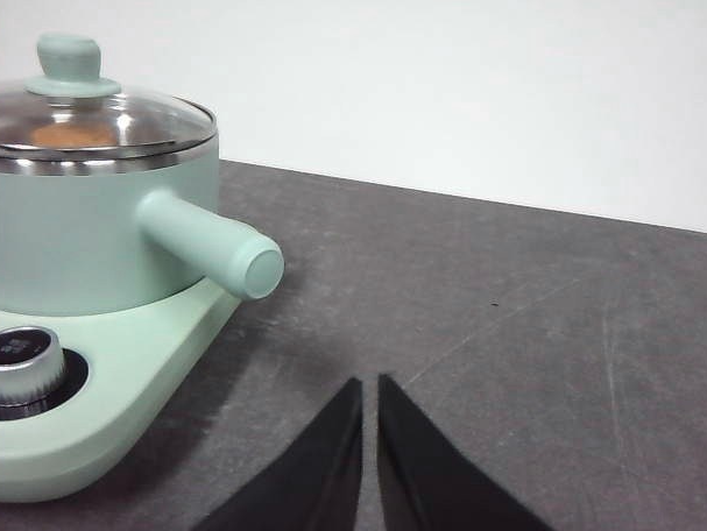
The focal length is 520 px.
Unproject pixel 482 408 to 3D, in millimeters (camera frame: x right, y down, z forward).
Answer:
(86, 94, 345)

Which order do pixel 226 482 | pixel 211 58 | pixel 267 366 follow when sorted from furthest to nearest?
pixel 211 58 → pixel 267 366 → pixel 226 482

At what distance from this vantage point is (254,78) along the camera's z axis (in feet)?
2.34

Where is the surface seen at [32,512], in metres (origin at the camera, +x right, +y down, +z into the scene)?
(-0.150, 0.116, 0.248)

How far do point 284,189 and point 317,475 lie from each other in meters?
0.63

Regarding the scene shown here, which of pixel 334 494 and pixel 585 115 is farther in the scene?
pixel 585 115

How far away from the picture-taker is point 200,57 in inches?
28.05

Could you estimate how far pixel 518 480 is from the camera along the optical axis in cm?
29.4

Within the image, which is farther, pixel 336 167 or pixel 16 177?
pixel 336 167

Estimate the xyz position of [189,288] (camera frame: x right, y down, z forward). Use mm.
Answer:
(-102, 14, 331)

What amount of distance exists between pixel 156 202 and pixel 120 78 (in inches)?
21.87

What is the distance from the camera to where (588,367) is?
0.40m

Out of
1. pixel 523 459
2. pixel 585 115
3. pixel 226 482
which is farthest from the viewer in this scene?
pixel 585 115

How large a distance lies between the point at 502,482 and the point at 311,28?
1.922 feet

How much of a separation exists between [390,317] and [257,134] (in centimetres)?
42.3

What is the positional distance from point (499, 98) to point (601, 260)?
0.24 meters

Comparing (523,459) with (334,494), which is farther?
(523,459)

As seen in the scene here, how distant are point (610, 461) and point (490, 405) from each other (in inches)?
3.00

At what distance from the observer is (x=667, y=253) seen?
630mm

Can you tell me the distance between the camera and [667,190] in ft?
2.25

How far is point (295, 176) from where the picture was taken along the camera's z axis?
2.419 feet

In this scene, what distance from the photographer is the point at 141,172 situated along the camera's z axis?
275 mm

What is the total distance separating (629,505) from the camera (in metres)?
0.28
